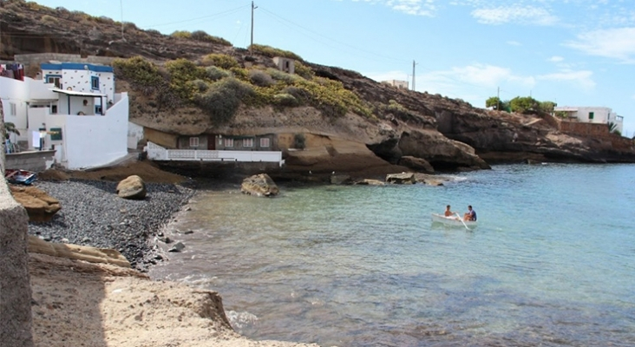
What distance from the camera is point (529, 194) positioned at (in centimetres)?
3741

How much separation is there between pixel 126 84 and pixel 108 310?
33.8 m

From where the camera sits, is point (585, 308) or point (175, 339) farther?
point (585, 308)

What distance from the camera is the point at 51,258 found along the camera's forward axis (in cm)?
991

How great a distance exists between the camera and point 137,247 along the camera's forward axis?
658 inches

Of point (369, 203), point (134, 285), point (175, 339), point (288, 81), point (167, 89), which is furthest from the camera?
point (288, 81)

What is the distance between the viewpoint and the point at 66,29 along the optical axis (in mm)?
47906

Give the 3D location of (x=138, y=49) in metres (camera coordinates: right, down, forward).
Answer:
(-17.62, -12.16, 47.78)

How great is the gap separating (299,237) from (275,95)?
24.8 metres

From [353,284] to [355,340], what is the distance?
383 cm

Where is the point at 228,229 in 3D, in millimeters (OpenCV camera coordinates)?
(-3876, 2439, 21172)

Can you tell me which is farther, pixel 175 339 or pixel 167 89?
pixel 167 89

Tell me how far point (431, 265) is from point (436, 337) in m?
6.07

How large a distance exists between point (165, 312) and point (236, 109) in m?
33.1

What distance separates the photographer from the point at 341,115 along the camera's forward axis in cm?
4462

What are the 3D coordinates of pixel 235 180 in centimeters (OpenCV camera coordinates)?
(-623, 49, 3694)

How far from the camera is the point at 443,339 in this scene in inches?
436

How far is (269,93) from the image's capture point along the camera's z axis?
4359cm

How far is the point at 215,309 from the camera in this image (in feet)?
30.3

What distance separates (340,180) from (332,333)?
2775cm

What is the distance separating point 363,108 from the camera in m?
48.5

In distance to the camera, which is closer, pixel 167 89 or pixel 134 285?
pixel 134 285

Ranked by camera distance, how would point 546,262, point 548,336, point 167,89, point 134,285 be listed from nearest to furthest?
point 134,285 → point 548,336 → point 546,262 → point 167,89
